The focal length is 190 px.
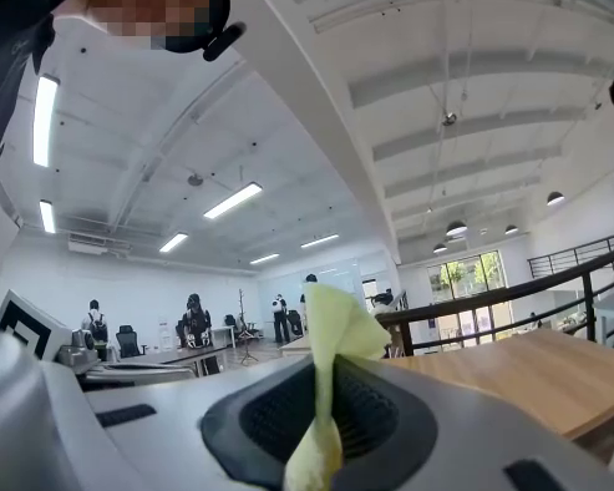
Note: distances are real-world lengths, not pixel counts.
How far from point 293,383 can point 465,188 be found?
241.53 inches

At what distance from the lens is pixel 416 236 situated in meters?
5.773

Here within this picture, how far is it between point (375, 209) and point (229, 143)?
2.351 m

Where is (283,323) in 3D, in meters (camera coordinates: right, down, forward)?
(-0.719, 2.259, 5.170)

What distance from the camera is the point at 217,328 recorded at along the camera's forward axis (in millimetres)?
4993

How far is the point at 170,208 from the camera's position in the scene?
12.193ft

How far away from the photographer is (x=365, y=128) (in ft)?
8.982

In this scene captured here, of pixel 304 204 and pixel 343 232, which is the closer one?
pixel 304 204

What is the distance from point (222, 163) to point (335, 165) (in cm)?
242.8

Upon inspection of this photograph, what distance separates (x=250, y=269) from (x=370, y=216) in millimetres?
4846

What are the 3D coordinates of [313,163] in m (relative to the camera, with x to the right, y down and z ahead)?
(0.099, -1.530, 3.385)

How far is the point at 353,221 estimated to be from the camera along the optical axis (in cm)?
551.2

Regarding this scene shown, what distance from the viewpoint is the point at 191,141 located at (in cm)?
238.2

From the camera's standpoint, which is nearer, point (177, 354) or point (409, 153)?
point (177, 354)

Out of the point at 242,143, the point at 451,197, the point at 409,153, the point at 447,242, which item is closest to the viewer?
the point at 242,143

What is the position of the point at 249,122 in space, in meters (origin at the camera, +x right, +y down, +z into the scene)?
(-0.818, -1.710, 2.359)

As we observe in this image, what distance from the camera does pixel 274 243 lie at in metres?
6.474

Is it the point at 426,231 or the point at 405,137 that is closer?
the point at 405,137

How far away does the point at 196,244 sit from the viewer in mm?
5236

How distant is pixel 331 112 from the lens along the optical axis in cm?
94.2

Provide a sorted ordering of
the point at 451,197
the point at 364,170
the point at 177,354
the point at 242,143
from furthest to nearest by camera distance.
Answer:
1. the point at 451,197
2. the point at 242,143
3. the point at 177,354
4. the point at 364,170

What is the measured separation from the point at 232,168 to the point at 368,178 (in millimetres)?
2550

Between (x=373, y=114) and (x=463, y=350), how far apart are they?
10.158 ft
